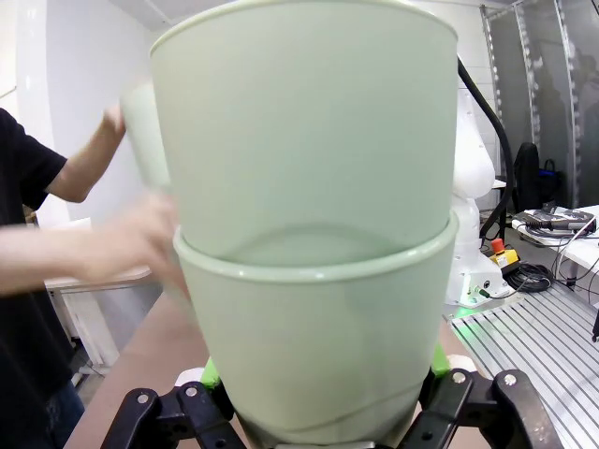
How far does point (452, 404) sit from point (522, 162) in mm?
2782

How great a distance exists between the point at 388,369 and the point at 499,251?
0.989 meters

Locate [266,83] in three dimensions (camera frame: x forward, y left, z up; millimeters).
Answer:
(59, 7, 27)

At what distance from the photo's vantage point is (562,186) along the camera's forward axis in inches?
101.32

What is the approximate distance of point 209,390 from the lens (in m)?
0.100

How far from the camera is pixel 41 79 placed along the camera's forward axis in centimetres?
136.6

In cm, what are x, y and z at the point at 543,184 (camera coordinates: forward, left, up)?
(257.0, -223.0, 43.1)

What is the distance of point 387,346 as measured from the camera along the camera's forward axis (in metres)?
0.079

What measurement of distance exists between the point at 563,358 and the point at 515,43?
3478mm

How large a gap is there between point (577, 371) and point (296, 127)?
751mm

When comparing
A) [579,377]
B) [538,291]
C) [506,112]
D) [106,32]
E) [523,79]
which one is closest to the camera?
[579,377]

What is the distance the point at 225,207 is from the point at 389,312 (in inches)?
1.73

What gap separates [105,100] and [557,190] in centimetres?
399.8

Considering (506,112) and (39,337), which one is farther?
(506,112)

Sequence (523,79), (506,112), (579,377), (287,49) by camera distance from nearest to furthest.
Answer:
(287,49)
(579,377)
(523,79)
(506,112)

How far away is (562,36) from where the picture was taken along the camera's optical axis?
76.25 inches

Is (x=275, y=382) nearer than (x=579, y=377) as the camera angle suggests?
Yes

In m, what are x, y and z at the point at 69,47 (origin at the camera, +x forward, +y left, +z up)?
(1.572, 1.487, 1.177)

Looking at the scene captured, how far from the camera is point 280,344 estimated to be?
0.076 metres

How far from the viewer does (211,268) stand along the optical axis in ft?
0.247

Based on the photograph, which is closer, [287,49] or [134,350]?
[287,49]

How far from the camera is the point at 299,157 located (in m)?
0.063

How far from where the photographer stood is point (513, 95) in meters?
2.981
